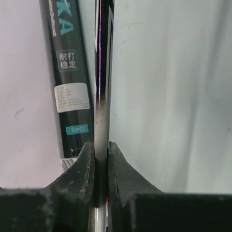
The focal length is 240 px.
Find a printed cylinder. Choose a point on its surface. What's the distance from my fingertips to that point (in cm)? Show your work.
Where the fingertips would meet: at (102, 147), depth: about 14.9 cm
Printed cylinder: at (62, 63), depth: about 38.8 cm
Forward = object depth - fingertip depth = 38.8 - 14.9 = 23.9 cm
Right of the fingertips: about -6.6 cm
Down from the fingertips: about -10.8 cm
Total distance = sqrt(forward^2 + right^2 + down^2) = sqrt(23.9^2 + (-6.6)^2 + (-10.8)^2) = 27.0 cm
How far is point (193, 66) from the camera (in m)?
0.180
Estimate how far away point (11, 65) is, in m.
0.617
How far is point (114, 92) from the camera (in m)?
0.324
